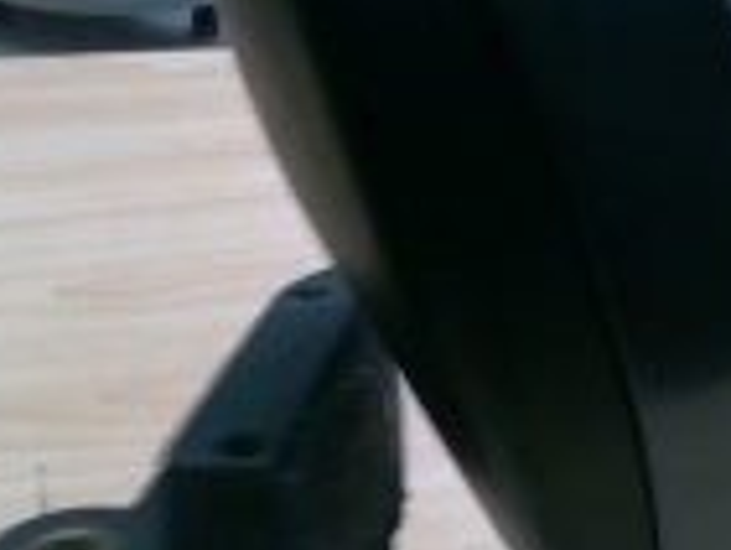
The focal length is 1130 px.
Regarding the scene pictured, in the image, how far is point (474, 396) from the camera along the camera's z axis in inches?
2.56

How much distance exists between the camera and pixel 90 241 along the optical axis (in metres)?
0.404

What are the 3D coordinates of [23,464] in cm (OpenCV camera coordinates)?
(-8.7, 5.0, 31.6)

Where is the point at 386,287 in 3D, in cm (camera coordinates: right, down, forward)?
(0.1, 0.1, 6.5)

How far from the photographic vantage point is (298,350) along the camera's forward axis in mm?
86

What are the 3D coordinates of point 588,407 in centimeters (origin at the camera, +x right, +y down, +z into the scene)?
(1.3, 0.8, 6.3)

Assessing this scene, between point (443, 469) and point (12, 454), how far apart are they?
0.373 feet

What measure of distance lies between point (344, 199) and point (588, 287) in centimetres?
1.4

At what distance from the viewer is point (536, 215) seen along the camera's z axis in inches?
2.25

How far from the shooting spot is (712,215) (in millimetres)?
58

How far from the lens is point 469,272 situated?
6.0 centimetres

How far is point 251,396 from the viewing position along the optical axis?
0.080 meters

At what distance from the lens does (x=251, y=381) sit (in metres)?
0.083

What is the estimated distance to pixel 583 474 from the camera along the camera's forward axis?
0.216ft

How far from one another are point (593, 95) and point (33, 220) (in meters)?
0.380
